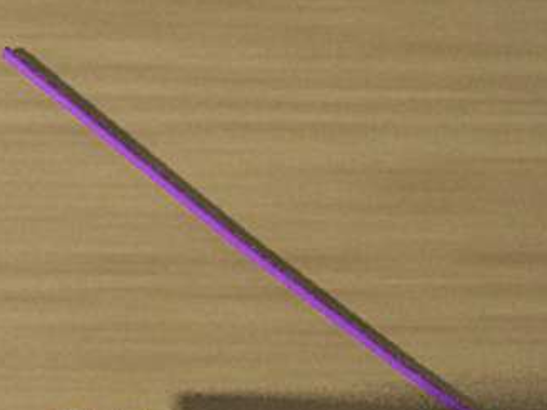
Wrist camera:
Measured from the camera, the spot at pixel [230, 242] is 16.1 cm away.
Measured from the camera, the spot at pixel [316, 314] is 16.7 cm away.
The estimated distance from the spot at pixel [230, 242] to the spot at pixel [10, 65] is 7.5 cm.
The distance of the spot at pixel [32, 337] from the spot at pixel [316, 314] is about 7.7 cm.
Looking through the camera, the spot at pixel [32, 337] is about 15.7 cm away.
